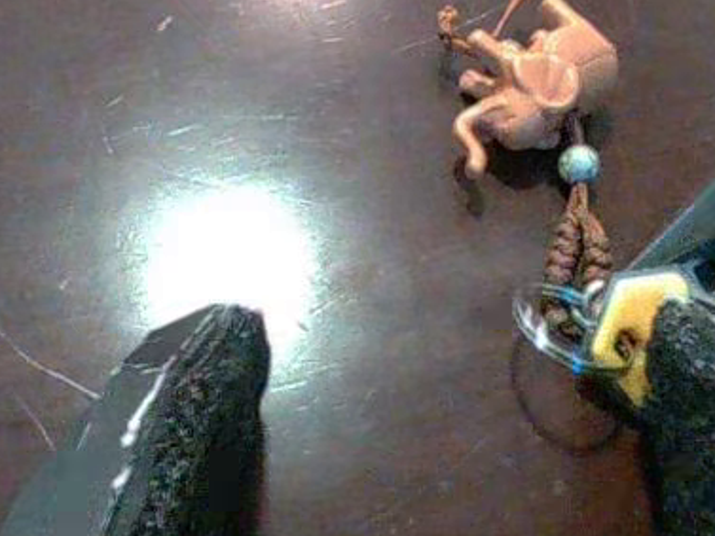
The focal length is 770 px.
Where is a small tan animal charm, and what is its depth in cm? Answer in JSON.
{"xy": [552, 76], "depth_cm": 13.1}
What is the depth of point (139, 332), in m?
0.120
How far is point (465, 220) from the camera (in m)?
0.133
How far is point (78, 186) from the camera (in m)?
0.133
